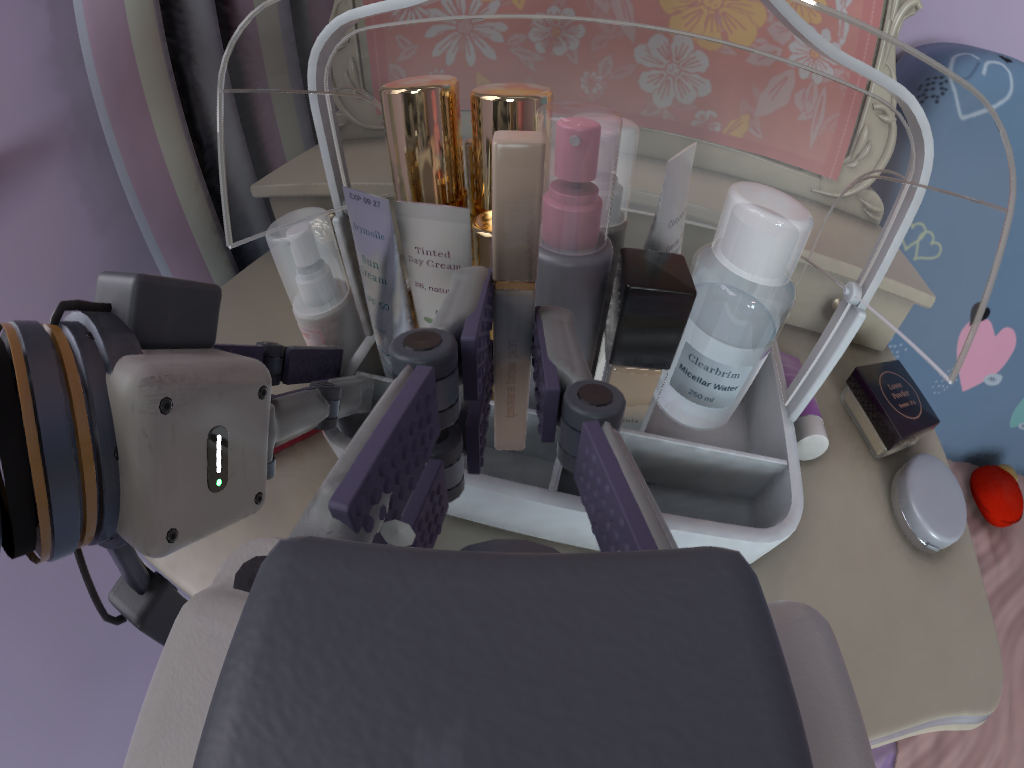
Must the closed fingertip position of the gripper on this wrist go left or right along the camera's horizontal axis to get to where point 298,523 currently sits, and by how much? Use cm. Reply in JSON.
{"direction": "left", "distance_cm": 3.2}

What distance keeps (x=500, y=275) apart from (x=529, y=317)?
1.8 centimetres

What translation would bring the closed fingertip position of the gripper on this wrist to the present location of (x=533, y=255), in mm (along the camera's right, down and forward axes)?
(6, -27, -15)

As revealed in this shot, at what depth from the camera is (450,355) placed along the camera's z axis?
0.089 meters

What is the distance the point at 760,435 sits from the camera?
0.240 meters

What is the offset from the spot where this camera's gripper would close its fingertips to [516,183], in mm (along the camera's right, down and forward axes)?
(1, -42, -31)

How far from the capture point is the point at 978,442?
520 mm

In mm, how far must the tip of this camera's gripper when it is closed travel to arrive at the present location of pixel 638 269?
68

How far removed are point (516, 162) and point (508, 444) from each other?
120 mm

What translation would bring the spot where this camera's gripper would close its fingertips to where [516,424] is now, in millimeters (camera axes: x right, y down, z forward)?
(2, 26, 42)

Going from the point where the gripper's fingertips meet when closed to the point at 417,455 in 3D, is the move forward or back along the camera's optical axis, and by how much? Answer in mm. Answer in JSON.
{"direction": "back", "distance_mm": 52}

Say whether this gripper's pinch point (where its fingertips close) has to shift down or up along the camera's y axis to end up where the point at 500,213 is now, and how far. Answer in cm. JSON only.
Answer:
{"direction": "up", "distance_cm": 3.6}

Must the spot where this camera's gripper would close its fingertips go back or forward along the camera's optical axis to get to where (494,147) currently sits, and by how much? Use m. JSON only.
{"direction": "back", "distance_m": 0.038}

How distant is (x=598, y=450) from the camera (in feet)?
0.278

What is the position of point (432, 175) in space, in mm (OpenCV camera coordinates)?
(-38, -101, 190)

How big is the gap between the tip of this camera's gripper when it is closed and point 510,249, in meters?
0.033

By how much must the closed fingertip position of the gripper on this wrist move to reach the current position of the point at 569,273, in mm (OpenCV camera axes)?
(22, -32, 25)

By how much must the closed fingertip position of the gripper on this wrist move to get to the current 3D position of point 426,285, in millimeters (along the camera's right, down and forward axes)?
(-38, -35, 55)

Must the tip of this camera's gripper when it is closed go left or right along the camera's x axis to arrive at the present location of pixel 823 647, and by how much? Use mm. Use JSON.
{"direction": "right", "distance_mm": 35}
